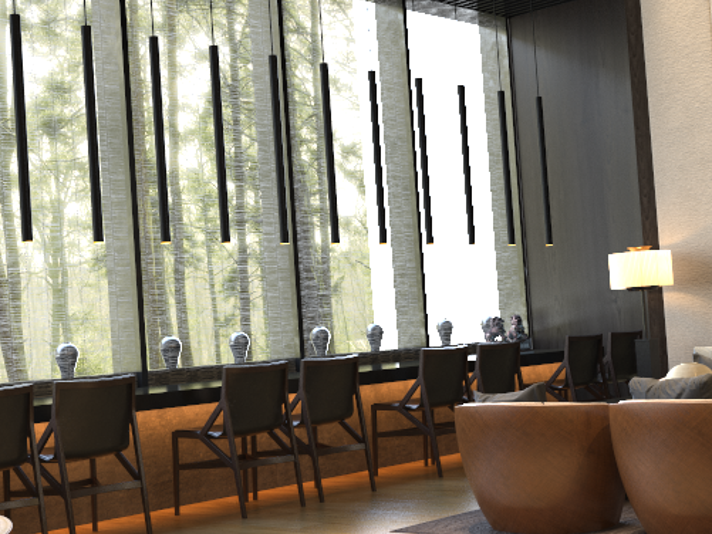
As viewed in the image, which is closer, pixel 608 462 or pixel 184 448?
pixel 608 462

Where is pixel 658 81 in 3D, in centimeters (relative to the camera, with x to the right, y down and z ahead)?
(188, -115, 771)

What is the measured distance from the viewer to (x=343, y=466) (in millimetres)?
8549

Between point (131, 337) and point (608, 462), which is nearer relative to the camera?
point (608, 462)

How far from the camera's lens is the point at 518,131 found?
12.2m

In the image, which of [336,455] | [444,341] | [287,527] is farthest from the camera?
[444,341]

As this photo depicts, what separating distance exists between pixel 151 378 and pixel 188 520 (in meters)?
2.26

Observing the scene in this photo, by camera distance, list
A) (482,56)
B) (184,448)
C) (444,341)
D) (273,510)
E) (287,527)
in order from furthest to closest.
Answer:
(482,56)
(444,341)
(184,448)
(273,510)
(287,527)

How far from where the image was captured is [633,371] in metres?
9.88

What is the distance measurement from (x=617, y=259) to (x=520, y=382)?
5.42 ft

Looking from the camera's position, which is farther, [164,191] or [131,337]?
[131,337]

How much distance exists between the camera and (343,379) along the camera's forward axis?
297 inches

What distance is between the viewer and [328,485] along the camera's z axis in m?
8.05

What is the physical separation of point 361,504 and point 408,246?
437 cm

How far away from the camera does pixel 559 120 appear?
1189 cm

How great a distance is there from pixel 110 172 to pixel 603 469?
493 centimetres

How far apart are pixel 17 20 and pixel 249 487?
311 centimetres

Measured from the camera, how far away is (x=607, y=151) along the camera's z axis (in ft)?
37.7

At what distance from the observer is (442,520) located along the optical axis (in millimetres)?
6169

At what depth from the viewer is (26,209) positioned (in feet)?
23.1

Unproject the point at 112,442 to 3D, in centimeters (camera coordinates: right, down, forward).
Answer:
(-122, 88, 643)

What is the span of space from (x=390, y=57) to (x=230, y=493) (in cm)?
489

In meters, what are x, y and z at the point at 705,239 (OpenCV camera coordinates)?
(2.12, -0.17, 7.49)
